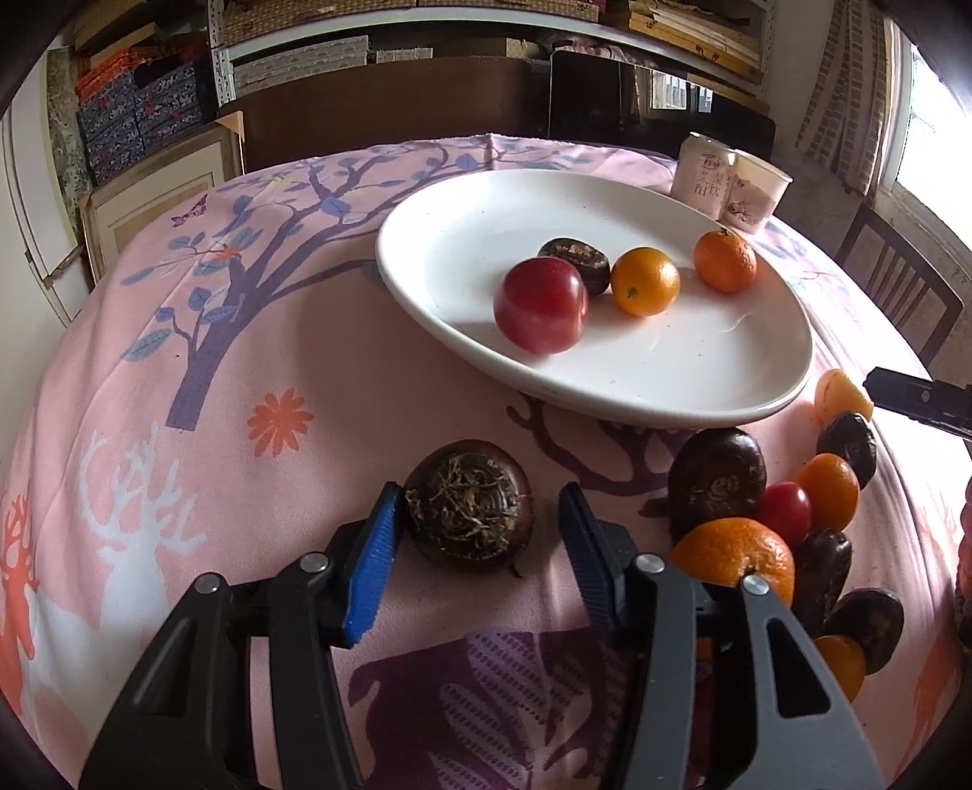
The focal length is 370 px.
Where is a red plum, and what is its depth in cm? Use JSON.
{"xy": [540, 303], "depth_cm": 13.5}
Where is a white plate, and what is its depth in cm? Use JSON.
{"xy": [698, 389], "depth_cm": 15.2}
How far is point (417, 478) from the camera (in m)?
0.112
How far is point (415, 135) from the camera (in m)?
0.841
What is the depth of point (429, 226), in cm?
21.1
